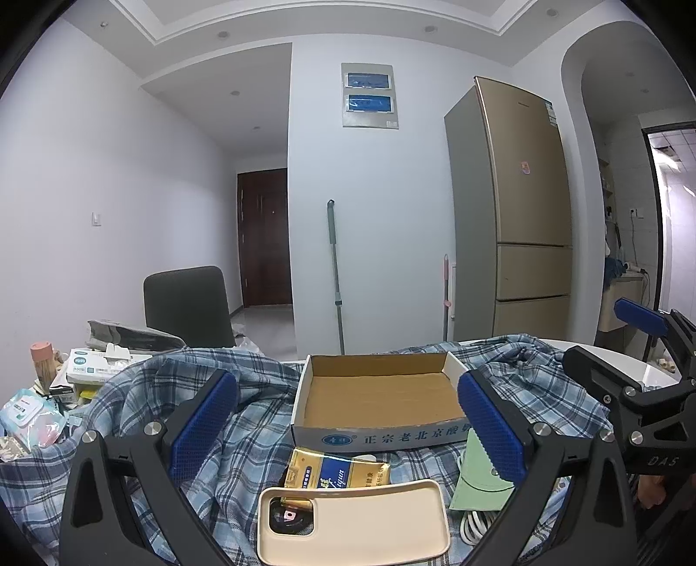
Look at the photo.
Can you tell how far the gold packet located at (337, 473) is from the camera in cm? Round it.
19 cm or so.
Please give distance of point (183, 422) from the blue plaid cloth located at (261, 418). (Unit: cm) Round it.
My estimate is 29 cm.
For this image, determine the depth of the dark chair located at (187, 305). (Unit: cm) Round it.
91 cm or so.
Is distance camera to the cream phone case located at (353, 523) smaller than 9.2 cm? Answer yes or no.
no
Between the empty cardboard box located at (379, 394) and the green felt pouch located at (479, 483), which is at greater depth?
The empty cardboard box, by depth.
